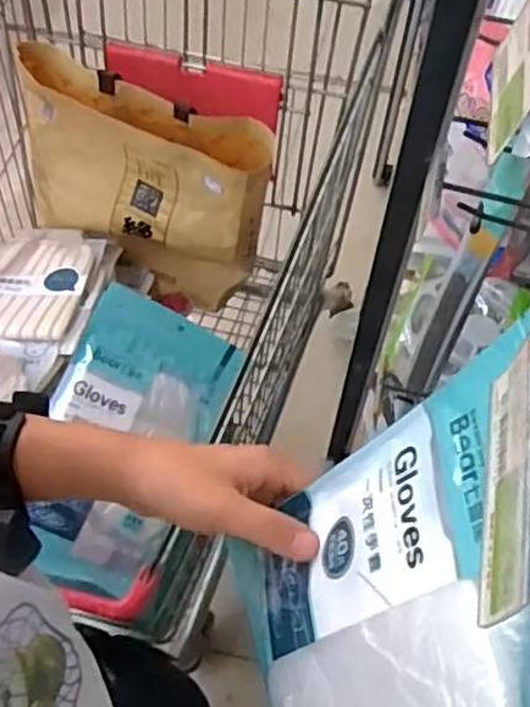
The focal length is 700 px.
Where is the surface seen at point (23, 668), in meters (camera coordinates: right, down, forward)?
(-0.112, 0.146, 0.337)

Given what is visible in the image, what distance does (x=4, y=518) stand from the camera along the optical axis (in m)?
0.373

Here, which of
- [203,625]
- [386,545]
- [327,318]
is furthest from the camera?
[327,318]

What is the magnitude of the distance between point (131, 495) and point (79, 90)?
0.707 meters

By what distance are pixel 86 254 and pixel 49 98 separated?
0.210 meters

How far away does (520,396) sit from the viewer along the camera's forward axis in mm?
225

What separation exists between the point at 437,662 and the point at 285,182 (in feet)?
2.956

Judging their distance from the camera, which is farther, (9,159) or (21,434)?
(9,159)

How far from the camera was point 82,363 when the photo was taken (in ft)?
2.192

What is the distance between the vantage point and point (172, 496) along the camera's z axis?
361 millimetres

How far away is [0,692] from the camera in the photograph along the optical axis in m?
0.312

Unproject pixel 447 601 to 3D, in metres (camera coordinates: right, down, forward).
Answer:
(0.069, 0.094, 0.267)

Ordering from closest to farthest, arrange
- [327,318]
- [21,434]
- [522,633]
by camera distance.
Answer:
1. [522,633]
2. [21,434]
3. [327,318]

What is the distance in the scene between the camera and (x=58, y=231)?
1036 mm

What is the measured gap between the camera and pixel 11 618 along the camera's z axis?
332 millimetres

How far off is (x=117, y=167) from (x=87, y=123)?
6.8 centimetres

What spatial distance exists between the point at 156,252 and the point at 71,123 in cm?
22.3

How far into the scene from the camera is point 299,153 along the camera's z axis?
1050 mm

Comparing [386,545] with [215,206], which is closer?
[386,545]

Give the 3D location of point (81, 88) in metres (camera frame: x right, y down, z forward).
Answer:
(-0.238, -0.344, 0.914)

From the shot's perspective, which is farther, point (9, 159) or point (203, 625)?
point (203, 625)

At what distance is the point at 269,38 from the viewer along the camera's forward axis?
944 millimetres

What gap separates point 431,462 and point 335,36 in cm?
77.7
